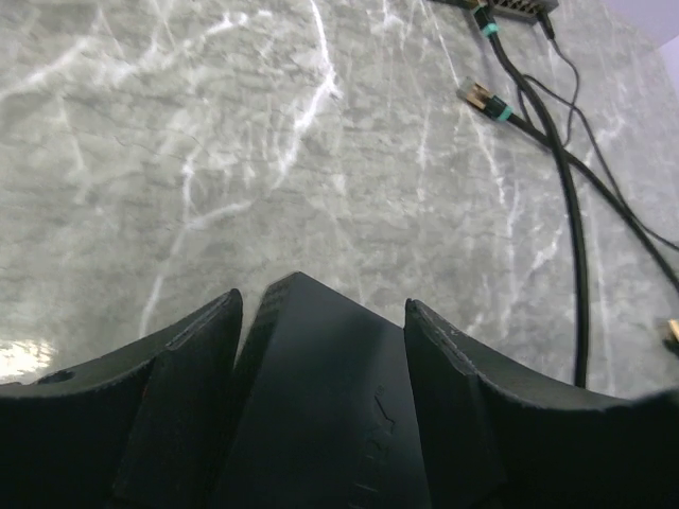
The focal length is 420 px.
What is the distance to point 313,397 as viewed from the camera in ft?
0.44

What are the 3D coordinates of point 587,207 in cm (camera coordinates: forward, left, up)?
(33.6, -20.4, 4.1)

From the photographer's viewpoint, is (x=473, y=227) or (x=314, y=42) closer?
(x=314, y=42)

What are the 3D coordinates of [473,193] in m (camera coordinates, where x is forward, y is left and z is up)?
(0.256, -0.084, 0.039)

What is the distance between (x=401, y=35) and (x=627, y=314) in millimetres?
268

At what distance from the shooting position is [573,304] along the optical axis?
281 millimetres

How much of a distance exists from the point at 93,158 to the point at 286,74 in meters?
0.10

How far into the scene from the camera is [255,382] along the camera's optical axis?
124 millimetres

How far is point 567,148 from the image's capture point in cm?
34.7

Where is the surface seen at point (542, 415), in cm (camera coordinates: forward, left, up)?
(5.0, -2.5, -1.9)

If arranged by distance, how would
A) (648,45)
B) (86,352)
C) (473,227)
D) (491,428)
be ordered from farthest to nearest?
1. (648,45)
2. (473,227)
3. (86,352)
4. (491,428)

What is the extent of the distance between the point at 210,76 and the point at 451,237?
0.15m

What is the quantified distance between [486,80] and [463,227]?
138 mm

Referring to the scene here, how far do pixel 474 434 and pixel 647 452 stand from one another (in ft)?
0.13

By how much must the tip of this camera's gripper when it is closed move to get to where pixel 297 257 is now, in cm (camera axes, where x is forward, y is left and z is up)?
(2.6, 1.1, 1.8)

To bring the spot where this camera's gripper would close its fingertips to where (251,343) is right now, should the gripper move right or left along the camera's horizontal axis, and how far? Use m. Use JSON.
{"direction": "left", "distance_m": 0.024}

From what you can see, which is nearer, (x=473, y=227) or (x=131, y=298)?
(x=131, y=298)

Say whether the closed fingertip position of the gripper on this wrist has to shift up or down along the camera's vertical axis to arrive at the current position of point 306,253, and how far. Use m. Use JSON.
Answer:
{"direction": "up", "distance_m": 0.019}

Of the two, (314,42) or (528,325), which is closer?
(314,42)

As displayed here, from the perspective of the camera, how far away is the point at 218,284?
153mm

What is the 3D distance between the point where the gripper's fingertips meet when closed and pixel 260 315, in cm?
2.2

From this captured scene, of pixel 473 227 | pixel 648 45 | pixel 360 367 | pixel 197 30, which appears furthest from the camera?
pixel 648 45

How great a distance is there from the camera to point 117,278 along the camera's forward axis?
13.6 cm

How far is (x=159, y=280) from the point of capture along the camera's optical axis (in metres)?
0.14

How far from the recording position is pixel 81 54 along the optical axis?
0.15m

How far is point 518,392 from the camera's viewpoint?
0.07 meters

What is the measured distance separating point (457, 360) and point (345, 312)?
0.07 metres
